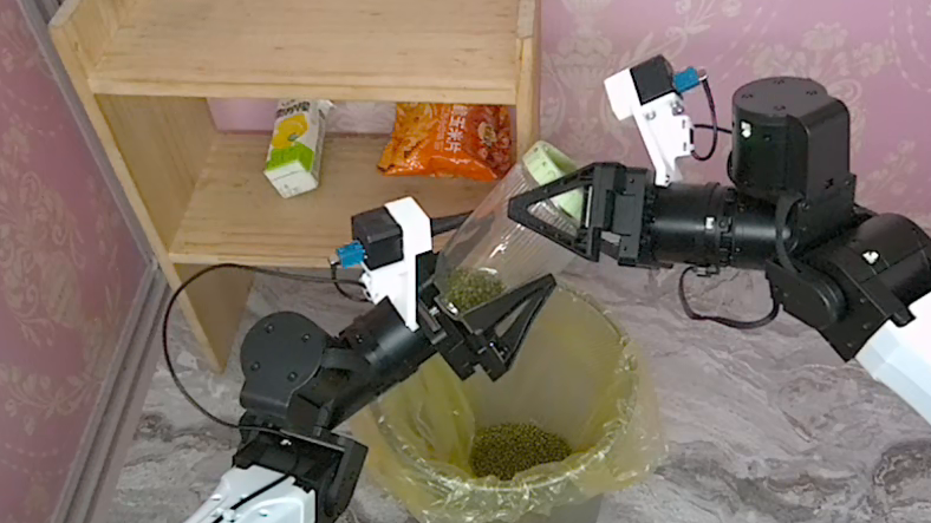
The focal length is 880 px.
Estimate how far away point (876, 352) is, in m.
0.517
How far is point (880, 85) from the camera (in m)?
1.072
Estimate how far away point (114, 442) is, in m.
1.052
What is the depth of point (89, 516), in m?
0.989
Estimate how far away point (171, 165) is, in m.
0.929
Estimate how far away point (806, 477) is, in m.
0.993
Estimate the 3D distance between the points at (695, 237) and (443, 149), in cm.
44.3
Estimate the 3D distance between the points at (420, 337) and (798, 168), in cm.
29.1
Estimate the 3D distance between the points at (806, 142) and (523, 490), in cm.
33.5
